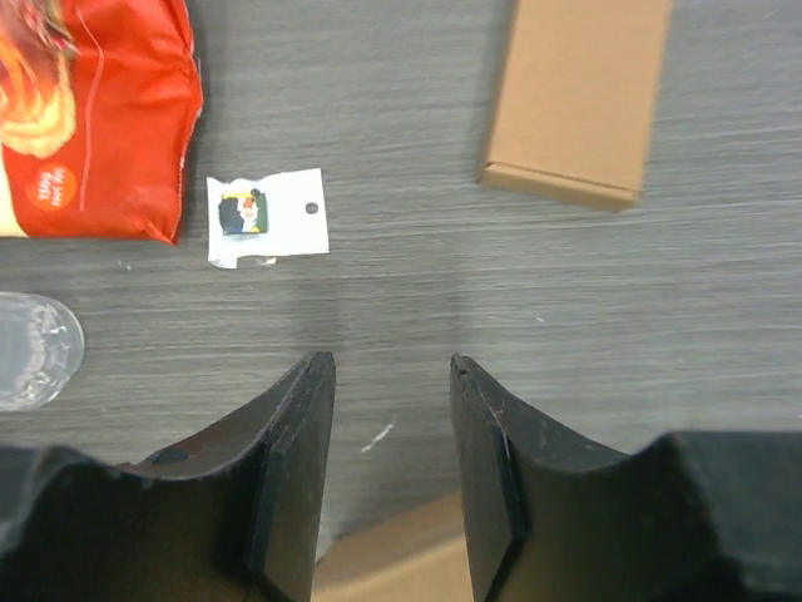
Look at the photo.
After a left-right mirror of this image, would the flat folded carton at <577, 94> sit in the left or right half?
A. left
B. right
Answer: A
Is the small white tag at <266, 220> lost if only the left half of the frame is kept?
A. no
B. yes
Answer: A
If the flat folded carton at <577, 94> were knocked straight sideways toward the closer of the photo's left and right edges, which edge would it head for, left or right?
A. left
B. right
Answer: B
